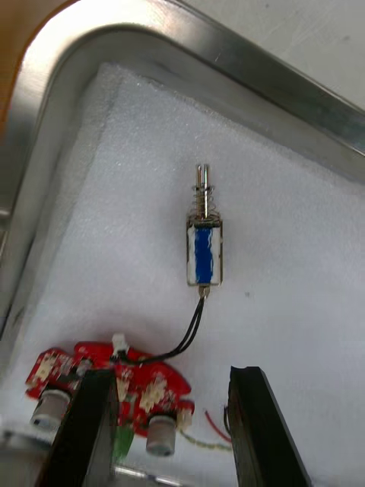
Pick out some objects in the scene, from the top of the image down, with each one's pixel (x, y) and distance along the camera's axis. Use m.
metal tray: [166, 42]; 0.090 m
small metal solenoid: [204, 228]; 0.127 m
white foam sheet: [289, 303]; 0.157 m
red circuit board: [145, 391]; 0.158 m

